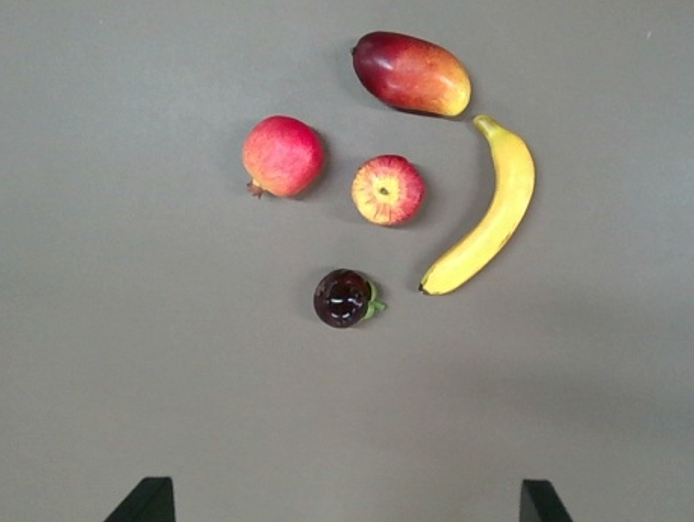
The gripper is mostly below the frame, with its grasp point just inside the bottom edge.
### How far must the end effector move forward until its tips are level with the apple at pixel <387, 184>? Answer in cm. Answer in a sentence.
The axial distance from the jaws to the apple at pixel <387, 184> is 41.3 centimeters.

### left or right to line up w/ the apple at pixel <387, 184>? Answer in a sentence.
The side of the gripper that the apple at pixel <387, 184> is on is the right.

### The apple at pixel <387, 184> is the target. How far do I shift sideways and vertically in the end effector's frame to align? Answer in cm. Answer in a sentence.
To center the apple at pixel <387, 184> on the tool axis, the gripper moves 1.3 centimeters to the right and 12.7 centimeters up.

